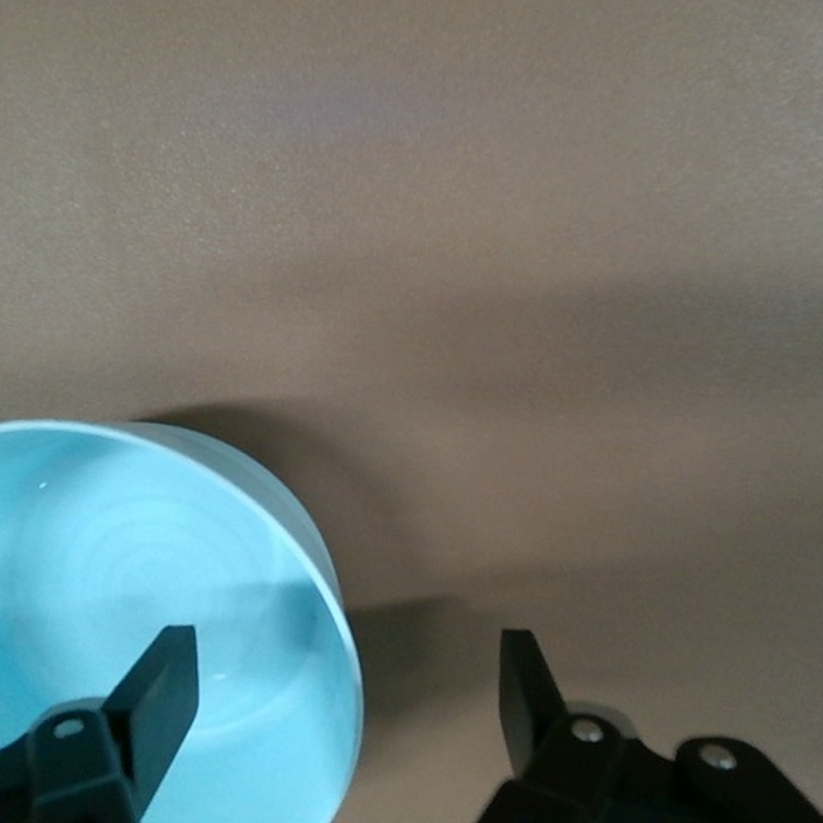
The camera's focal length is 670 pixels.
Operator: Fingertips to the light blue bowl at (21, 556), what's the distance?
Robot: 91 mm.
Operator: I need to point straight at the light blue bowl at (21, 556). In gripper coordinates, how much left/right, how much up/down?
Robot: Left by 88 mm / up by 21 mm.
